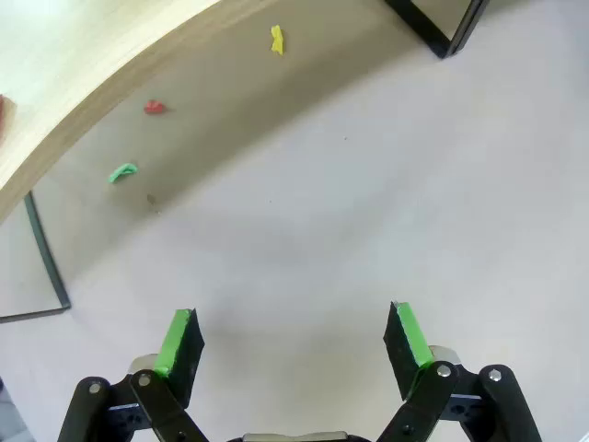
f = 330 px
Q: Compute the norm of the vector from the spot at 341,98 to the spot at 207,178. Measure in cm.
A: 11.9 centimetres
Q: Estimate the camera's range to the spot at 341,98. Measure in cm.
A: 24.2 centimetres
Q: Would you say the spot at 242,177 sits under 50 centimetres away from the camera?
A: yes
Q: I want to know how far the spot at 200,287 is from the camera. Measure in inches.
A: 9.3 inches
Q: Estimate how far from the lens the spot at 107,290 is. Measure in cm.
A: 24.0 centimetres
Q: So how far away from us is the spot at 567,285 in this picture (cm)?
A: 21.8 centimetres
